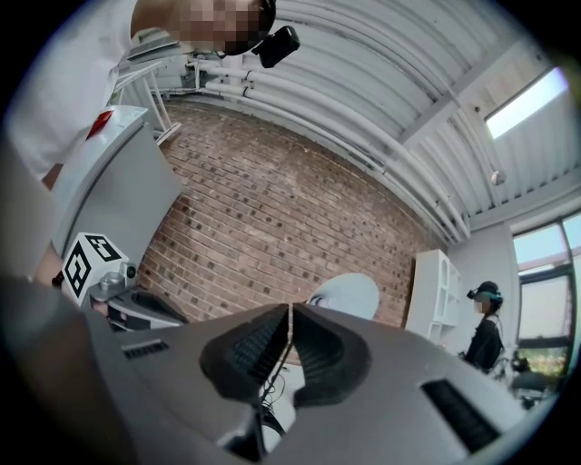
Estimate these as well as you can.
Query: Between pixel 339,141 and pixel 211,143, which is further from where the shot was taken?
Result: pixel 339,141
Query: Guess how far pixel 300,112 is from the lens. In centimetres, please.
Result: 96.7 centimeters
Query: Quick one: depth of pixel 254,141 (centimetres)?
Result: 105.0 centimeters
Query: what depth is pixel 295,129 at
In centimetres, please.
Result: 120.2 centimeters
Query: What's the camera's distance to pixel 316,113 (centimetres)?
Result: 96.1 centimeters
Query: What depth would a depth sensor at the camera report for pixel 371,197 (centimetres)?
Result: 123.7 centimeters
